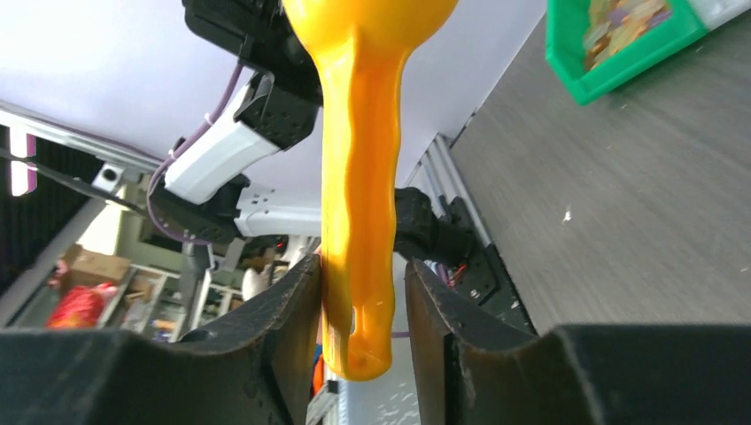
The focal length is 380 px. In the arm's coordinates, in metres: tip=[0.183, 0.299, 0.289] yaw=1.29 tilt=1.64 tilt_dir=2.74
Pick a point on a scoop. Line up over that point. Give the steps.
Scoop: at (360, 35)
Where the gripper would land: (746, 405)
Gap right in the image ~ 0.070 m (measured parallel to the ground, though from here the point appears left of the landing spot)
Gap up in the image ~ 0.014 m
Image right, in the arm's axes = (cos(yaw), sin(yaw)) = (cos(1.29), sin(1.29)) = (0.277, 0.961)
Image up, in the arm's axes = (-sin(yaw), cos(yaw)) = (-0.961, 0.277)
Move = gap right * image right + gap up * image up = 0.070 * (0.277, 0.961) + 0.014 * (-0.961, 0.277) = (0.006, 0.071) m
New position = tip + move = (0.183, 0.299) + (0.006, 0.071) = (0.189, 0.370) m
Distance to move = sqrt(0.006**2 + 0.071**2) = 0.071 m
Lined up before moving (within 0.02 m)? 0.071 >= 0.02, so no
